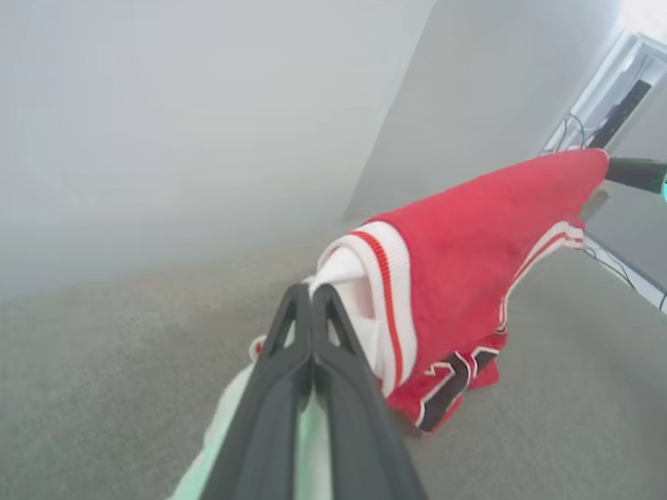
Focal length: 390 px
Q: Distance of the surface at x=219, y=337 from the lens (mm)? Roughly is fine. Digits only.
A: 287
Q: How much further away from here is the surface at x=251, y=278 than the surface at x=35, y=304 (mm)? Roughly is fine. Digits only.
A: 76
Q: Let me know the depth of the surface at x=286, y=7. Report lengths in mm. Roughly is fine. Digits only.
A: 393
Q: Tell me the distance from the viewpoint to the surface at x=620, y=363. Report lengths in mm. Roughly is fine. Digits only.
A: 405
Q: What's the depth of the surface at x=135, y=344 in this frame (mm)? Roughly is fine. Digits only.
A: 265
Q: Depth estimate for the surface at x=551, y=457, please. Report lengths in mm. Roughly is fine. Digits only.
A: 297
